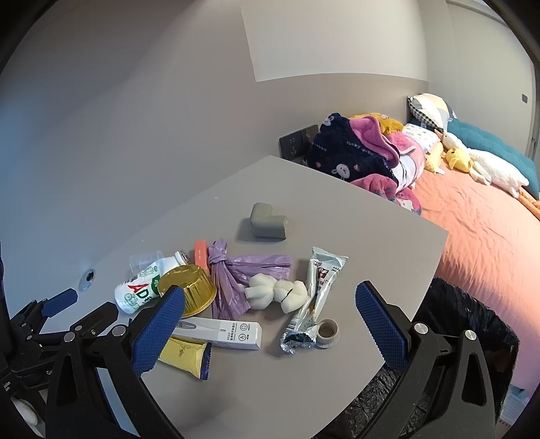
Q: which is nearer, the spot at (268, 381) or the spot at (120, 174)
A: the spot at (268, 381)
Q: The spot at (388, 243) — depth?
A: approx. 28.4 cm
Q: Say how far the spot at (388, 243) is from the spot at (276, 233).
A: approx. 17.8 cm
